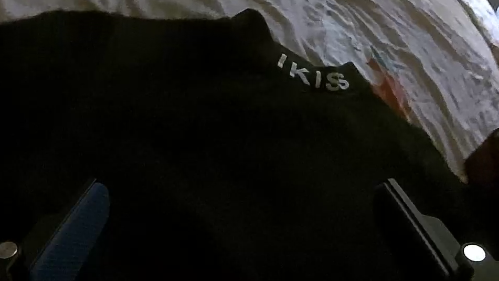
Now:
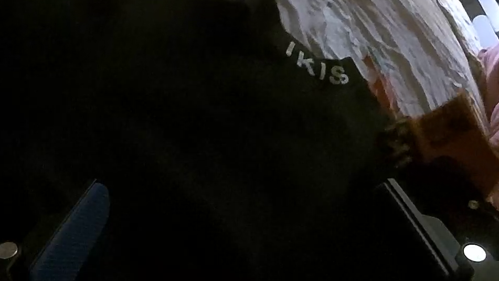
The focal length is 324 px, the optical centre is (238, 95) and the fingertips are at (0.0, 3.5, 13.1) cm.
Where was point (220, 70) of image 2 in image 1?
[209, 88]
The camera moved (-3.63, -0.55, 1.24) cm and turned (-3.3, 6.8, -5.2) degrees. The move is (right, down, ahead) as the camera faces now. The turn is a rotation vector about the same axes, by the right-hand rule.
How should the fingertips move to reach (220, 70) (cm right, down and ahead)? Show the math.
Match in image 1: (209, 88)
Lens distortion: small
Without the rotation = (209, 88) rotated by (3.3, -6.8, 5.2) degrees = (171, 65)
Shift in x = 171 - 220 = -49 px
Pixels from centre = 171 - 238 = -67 px
Depth = (focal length * move right - pixels from centre * move ahead) / shift = (324 * (-3.63) - (-67) * 1.24) / (-49) = (-1176.12 - (-83.08)) / (-49) = -1093.04 / (-49) = 22.3 cm
Right of the camera = (x - centre x) * depth / focal length = (220 - 238) * 22.3 / 324 = -1.2 cm
Down from the camera = (y - centre y) * depth / focal length = (70 - 95) * 22.3 / 324 = -1.7 cm
Offset = (right, down, depth) - fingertips = (-1.2, -1.7, 22.3) - (0.0, 3.5, 13.1) = (-1.2, -5.2, 9.2) cm
If I closed now, would that point be between the fingertips? no
